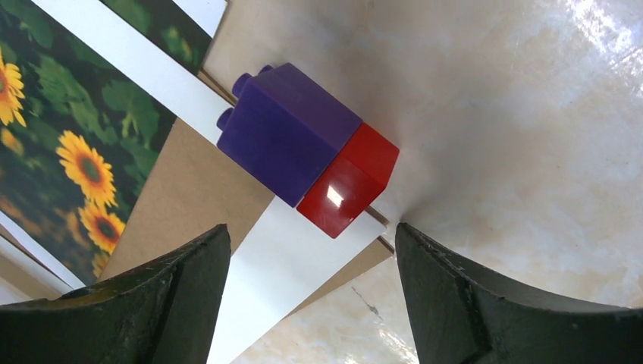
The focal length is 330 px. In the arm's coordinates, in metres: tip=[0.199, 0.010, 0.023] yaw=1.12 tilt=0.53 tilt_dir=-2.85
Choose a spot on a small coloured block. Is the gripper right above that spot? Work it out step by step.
Small coloured block: at (351, 183)
Going straight down, the gripper lands at: (323, 214)
Error right in the picture ≈ 0.021 m
Error up in the picture ≈ 0.037 m
Picture right, in the arm's axes = (cos(yaw), sin(yaw)) = (cos(1.12), sin(1.12)) = (0.436, 0.900)
Picture up, in the arm's axes = (-sin(yaw), cos(yaw)) = (-0.900, 0.436)
Move = error right × picture right + error up × picture up = 0.021 × (0.436, 0.900) + 0.037 × (-0.900, 0.436) = (-0.024, 0.035) m
Target = tip + move = (0.199, 0.010) + (-0.024, 0.035) = (0.175, 0.045) m
Length of the move = √((-0.024)² + 0.035²) = 0.042 m
Lined up (within 0.02 m)? 0.042 ≥ 0.02, so no
